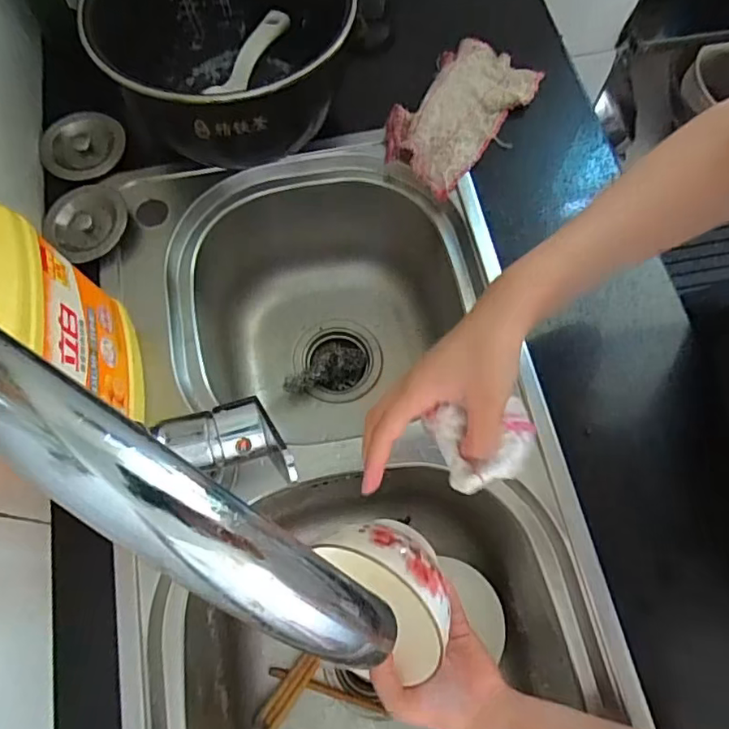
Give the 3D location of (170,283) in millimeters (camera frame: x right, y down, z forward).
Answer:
(-185, -77, 544)

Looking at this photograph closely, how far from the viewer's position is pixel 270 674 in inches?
23.33

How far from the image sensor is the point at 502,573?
0.57m

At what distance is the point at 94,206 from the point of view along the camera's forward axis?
549 mm

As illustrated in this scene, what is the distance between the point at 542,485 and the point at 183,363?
33.5 cm

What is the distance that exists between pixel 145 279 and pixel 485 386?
0.35 m

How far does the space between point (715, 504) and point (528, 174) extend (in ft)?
1.18

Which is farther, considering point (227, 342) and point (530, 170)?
point (227, 342)

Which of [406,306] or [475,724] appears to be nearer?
[475,724]

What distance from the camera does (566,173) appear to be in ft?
1.95

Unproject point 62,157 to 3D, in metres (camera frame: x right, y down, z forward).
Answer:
(-0.301, -0.206, 0.567)

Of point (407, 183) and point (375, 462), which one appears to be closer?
point (375, 462)

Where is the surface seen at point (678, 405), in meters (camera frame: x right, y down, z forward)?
(0.277, 0.036, 0.501)

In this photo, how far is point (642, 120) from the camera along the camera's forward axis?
1.33 m

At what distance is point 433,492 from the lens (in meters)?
0.61

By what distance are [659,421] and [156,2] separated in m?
0.62

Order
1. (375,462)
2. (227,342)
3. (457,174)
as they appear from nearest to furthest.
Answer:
(375,462) → (457,174) → (227,342)

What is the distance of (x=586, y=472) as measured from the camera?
0.49 meters

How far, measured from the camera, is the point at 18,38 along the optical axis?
1.921 ft

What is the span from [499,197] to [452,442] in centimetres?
31.5

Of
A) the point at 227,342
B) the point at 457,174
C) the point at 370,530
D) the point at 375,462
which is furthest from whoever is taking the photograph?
the point at 227,342

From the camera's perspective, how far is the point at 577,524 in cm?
46.2

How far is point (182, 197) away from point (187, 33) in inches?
7.06
